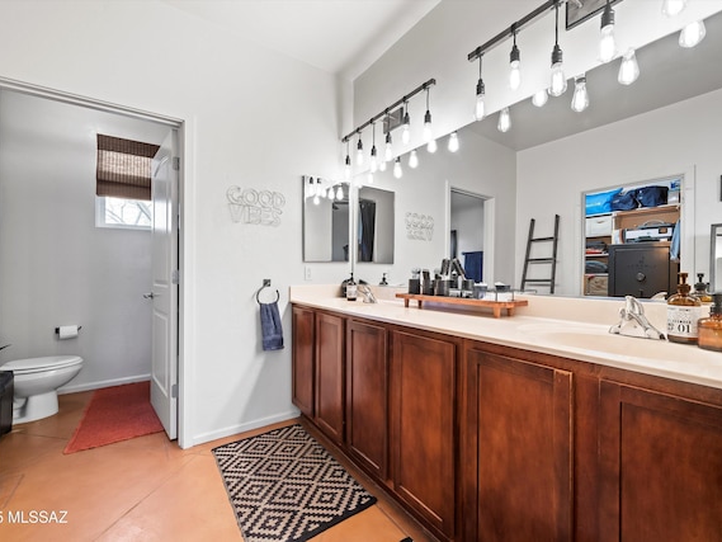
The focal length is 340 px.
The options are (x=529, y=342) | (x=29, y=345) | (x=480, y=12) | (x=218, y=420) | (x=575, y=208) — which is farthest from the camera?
(x=29, y=345)

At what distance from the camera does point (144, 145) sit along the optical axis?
3.12 meters

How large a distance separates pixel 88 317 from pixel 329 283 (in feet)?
7.40

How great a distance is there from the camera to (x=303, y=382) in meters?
2.37

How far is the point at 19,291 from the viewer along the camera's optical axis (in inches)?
110

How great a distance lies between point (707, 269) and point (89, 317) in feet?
13.6

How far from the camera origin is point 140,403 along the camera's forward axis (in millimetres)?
2813

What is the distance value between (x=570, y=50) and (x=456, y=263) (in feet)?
3.63

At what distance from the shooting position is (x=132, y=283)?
10.8ft

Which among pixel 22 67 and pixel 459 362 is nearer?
pixel 459 362

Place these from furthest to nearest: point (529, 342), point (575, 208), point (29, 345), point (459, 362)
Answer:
point (29, 345), point (575, 208), point (459, 362), point (529, 342)

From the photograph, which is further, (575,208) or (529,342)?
(575,208)

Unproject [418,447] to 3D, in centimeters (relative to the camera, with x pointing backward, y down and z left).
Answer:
(-138, 71, -23)

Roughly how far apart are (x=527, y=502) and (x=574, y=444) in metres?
0.25

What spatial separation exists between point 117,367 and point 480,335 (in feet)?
11.4

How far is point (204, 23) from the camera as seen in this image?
2185 mm

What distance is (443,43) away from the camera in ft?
6.67

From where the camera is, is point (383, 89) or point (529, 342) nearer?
point (529, 342)

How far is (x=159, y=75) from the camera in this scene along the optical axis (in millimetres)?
2048

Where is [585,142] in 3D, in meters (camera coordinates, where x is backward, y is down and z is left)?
(-1.46, -0.55, -0.96)

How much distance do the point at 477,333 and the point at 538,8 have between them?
56.0 inches

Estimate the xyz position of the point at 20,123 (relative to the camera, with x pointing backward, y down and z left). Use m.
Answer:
(-2.81, -1.20, 2.77)

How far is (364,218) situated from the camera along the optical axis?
276 cm
